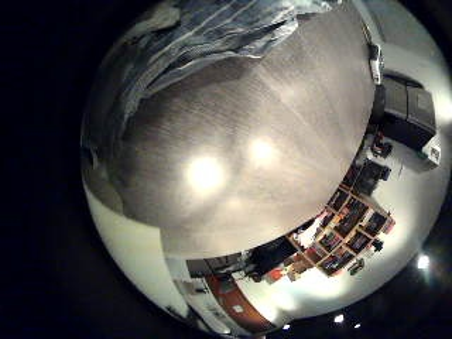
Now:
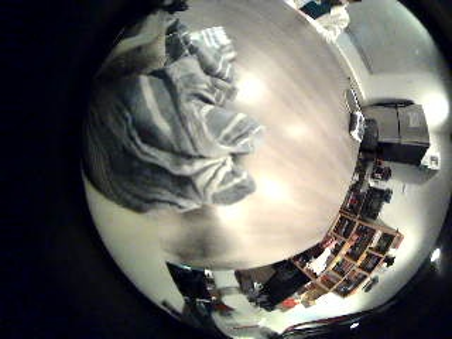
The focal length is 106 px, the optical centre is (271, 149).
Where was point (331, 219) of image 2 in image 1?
[337, 183]
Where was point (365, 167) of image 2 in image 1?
[363, 138]
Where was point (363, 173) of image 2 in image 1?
[362, 144]
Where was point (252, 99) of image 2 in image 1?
out of view
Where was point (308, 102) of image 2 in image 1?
out of view
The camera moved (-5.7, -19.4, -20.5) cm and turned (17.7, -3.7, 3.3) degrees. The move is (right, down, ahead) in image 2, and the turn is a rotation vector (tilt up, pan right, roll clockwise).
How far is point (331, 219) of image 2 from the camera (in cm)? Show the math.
Same point in image 1: (337, 183)
Lens distortion: too large to triangulate
Depth by eye ≈ 51.0 cm
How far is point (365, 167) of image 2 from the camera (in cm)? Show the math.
Same point in image 1: (363, 138)
Lens distortion: too large to triangulate
Depth by eye ≈ 170.2 cm
